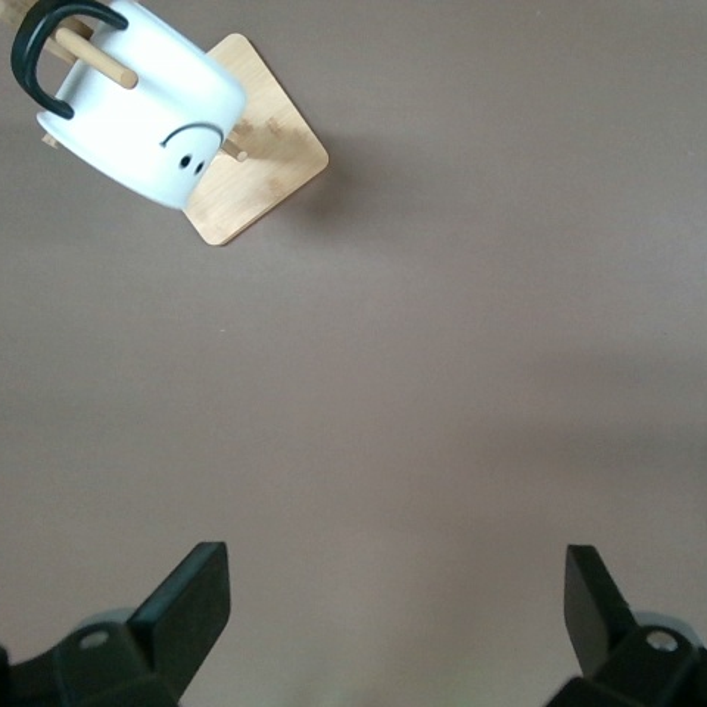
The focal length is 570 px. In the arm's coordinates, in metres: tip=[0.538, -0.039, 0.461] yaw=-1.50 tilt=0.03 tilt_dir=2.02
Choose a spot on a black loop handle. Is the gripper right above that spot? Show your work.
Black loop handle: at (37, 36)
Going straight down, the gripper lands at: (435, 374)
Error right in the picture ≈ -0.189 m
Error up in the picture ≈ 0.216 m
Picture right, in the arm's axes = (cos(yaw), sin(yaw)) = (cos(-1.50), sin(-1.50)) = (0.071, -0.997)
Picture up, in the arm's axes = (-sin(yaw), cos(yaw)) = (0.997, 0.071)
Move = error right · picture right + error up · picture up = -0.189 · (0.071, -0.997) + 0.216 · (0.997, 0.071) = (0.202, 0.204) m
Target = tip + move = (0.538, -0.039) + (0.202, 0.204) = (0.740, 0.165) m
Length of the move = √(0.202² + 0.204²) = 0.287 m
Lined up (within 0.02 m)? 0.287 ≥ 0.02, so no
